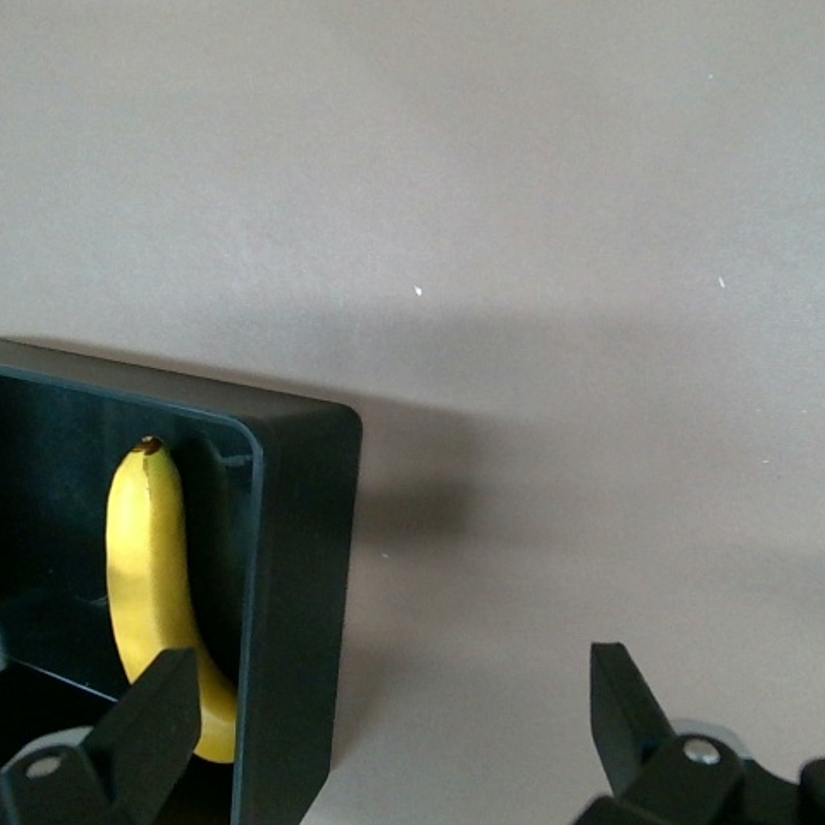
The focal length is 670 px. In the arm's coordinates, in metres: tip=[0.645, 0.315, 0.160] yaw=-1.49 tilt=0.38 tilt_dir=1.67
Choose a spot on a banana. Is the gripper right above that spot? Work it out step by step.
Banana: pixel (146, 525)
Going straight down, the gripper lands at: (541, 502)
Offset right in the image ~ -0.204 m
Offset up in the image ~ -0.020 m
Image right, in the arm's axes = (cos(yaw), sin(yaw)) = (cos(-1.49), sin(-1.49)) = (0.081, -0.997)
Image up, in the arm's axes = (-sin(yaw), cos(yaw)) = (0.997, 0.081)
Move = offset right * image right + offset up * image up = -0.204 * (0.081, -0.997) + (-0.020) * (0.997, 0.081) = (-0.036, 0.202) m
Target = tip + move = (0.645, 0.315) + (-0.036, 0.202) = (0.609, 0.517) m
Length of the move = sqrt((-0.036)**2 + 0.202**2) = 0.205 m
Lined up (within 0.02 m)? 0.205 >= 0.02, so no
